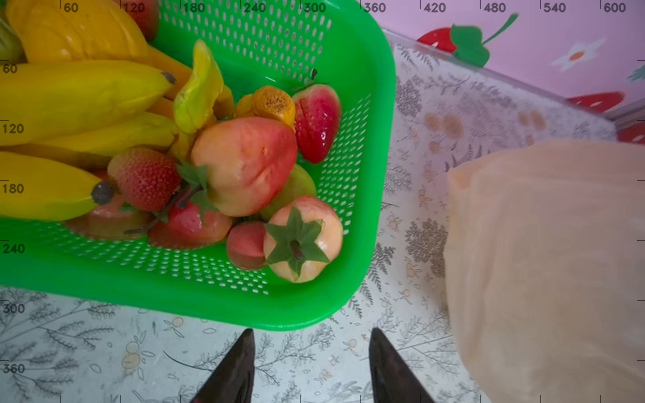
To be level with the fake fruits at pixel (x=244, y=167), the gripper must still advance 7.0 cm.
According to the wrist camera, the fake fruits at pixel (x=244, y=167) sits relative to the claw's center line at 5.0 cm up.
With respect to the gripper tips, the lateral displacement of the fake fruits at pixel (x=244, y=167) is 3.9 cm to the left.
